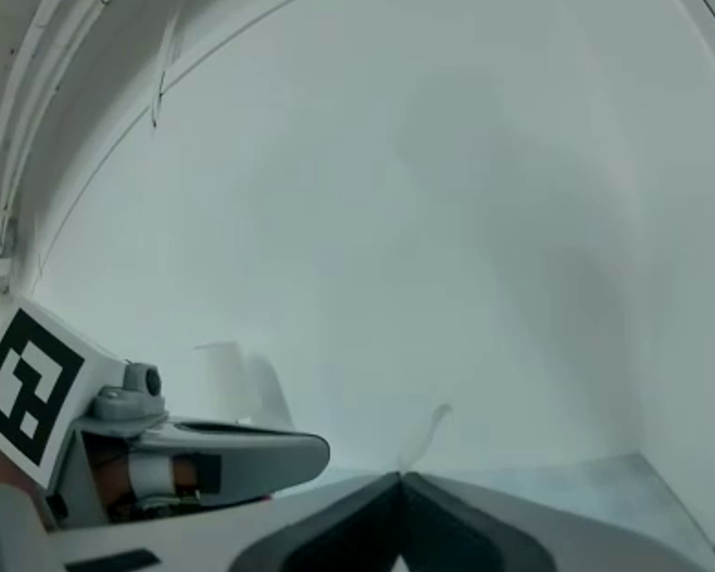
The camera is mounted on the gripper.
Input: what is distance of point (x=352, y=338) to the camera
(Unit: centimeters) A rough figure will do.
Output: That's 60 centimeters.
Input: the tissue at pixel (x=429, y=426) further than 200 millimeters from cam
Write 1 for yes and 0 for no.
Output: 1
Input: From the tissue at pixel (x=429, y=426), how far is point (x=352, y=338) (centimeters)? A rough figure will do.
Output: Close to 26 centimeters.
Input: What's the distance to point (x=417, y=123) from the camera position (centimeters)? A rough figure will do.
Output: The camera is 54 centimeters from point (x=417, y=123).
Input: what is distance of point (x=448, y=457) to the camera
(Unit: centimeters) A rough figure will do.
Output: Its depth is about 51 centimeters.
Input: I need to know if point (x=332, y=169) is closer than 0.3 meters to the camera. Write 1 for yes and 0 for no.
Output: 0
